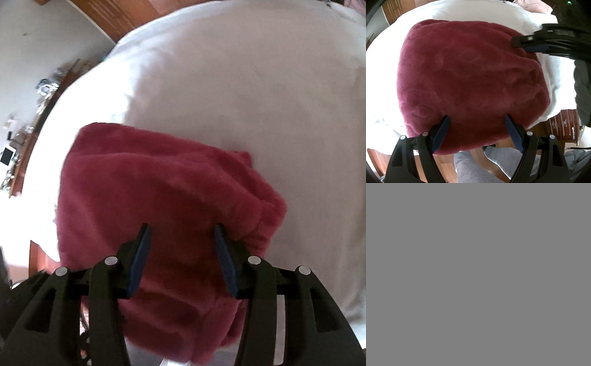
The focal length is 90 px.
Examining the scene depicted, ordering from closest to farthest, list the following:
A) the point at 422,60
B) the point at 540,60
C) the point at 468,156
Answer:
the point at 422,60 < the point at 540,60 < the point at 468,156

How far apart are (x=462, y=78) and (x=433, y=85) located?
4.2cm

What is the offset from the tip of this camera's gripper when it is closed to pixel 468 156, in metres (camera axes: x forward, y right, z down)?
(0.292, -0.056, 0.342)

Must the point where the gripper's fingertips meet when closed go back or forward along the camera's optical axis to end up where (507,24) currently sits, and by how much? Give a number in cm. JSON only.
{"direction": "forward", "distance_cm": 16.0}

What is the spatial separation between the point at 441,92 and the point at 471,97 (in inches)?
1.64

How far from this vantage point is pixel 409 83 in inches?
3.91

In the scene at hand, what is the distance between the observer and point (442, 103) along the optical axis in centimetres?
11.2

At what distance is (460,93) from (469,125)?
0.047m

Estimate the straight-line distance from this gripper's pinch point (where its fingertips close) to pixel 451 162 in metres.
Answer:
0.751

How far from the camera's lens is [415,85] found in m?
0.102

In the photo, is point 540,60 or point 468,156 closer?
point 540,60

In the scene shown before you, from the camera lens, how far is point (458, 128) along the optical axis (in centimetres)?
11.5

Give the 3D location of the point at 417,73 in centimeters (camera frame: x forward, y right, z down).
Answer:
(10.2, -8.8, -2.9)

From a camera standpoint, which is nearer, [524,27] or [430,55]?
[430,55]

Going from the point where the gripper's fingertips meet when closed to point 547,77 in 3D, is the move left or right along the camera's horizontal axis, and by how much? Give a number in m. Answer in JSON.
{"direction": "right", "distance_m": 0.257}

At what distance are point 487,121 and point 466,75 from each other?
0.238 feet

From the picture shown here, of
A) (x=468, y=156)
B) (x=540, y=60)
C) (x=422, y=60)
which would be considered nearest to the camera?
(x=422, y=60)

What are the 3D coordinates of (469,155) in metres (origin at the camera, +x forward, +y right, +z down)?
(0.434, -0.052, 0.382)

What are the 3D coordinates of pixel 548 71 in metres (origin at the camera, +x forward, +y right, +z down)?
(0.249, 0.276, -0.088)

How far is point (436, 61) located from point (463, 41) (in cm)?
5.2

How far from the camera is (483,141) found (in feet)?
0.371

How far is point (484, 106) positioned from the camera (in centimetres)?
12.4

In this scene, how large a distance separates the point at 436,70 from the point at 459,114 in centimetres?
7.1

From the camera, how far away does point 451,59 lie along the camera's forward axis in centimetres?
11.6

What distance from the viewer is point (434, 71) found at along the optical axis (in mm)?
110

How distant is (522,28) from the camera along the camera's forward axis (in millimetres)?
295
